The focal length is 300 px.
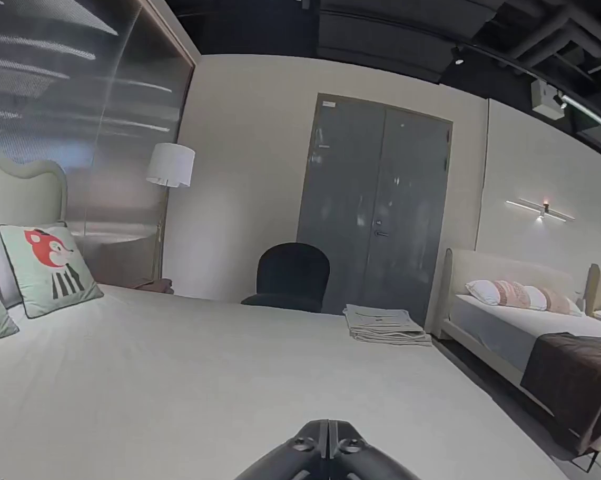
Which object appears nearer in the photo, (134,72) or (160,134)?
(134,72)

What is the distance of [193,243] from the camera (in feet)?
9.291

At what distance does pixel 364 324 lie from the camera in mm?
1089

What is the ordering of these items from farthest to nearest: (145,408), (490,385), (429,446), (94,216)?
1. (94,216)
2. (490,385)
3. (145,408)
4. (429,446)

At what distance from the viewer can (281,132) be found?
2.864m

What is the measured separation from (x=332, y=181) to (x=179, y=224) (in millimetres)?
1539

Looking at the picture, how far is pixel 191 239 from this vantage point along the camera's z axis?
2.834m

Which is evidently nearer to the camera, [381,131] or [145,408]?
[145,408]

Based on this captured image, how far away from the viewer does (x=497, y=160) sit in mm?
2775

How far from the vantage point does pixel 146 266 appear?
2.553 meters

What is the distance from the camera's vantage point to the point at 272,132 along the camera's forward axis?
2.865 m

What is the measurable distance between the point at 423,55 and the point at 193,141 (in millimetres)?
2376

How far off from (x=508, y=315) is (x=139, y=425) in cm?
227.8

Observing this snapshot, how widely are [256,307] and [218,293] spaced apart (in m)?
1.668

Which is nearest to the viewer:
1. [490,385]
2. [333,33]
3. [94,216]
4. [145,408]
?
[145,408]

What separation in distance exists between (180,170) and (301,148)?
1179mm

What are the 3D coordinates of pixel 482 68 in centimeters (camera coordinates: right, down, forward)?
(203.5, -216.3, 280.0)

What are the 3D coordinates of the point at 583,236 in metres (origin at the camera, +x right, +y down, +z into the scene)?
(3.631, -0.251, 2.722)

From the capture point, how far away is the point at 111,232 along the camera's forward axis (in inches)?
80.12

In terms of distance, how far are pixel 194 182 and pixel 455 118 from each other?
109.27 inches

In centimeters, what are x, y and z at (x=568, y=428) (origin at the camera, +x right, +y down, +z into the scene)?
(128.0, 85.2, 82.5)

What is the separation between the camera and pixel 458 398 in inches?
23.18

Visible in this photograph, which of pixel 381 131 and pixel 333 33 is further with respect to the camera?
pixel 381 131
